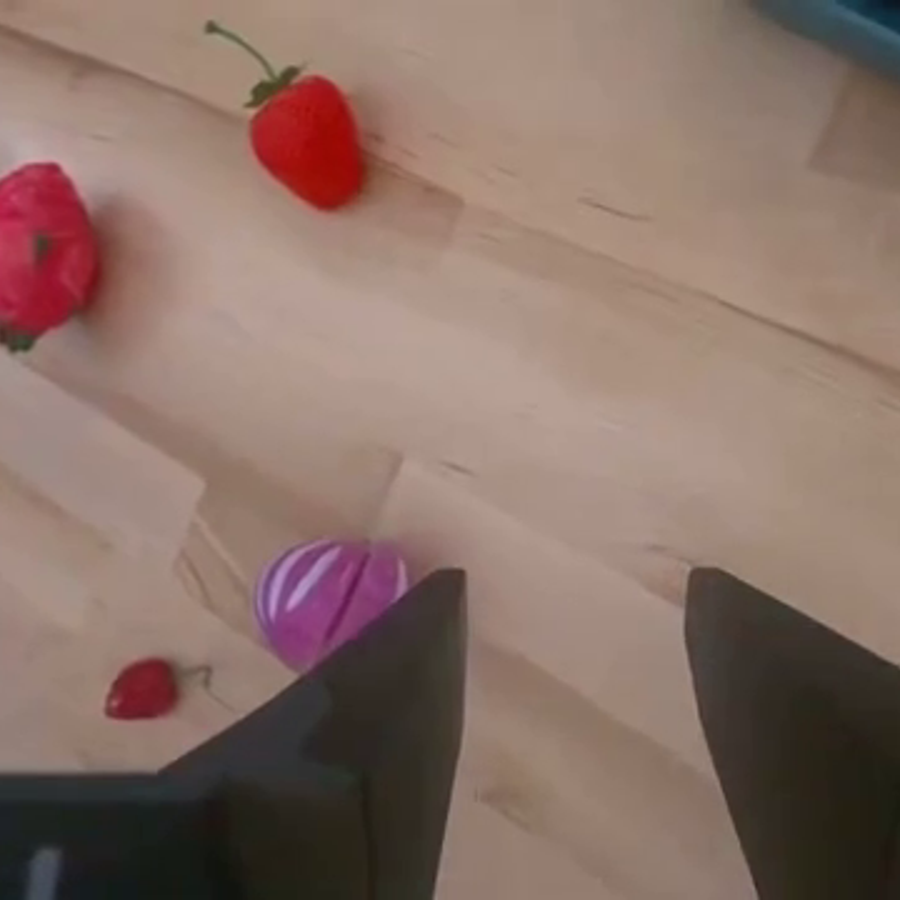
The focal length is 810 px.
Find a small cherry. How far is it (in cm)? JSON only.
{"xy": [146, 688], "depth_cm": 31.5}
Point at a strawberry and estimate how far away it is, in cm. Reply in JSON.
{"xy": [311, 136], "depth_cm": 28.0}
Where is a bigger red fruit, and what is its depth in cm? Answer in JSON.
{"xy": [31, 251], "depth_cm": 31.5}
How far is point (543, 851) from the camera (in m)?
0.267
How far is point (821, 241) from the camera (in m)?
0.241
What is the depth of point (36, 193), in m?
0.321
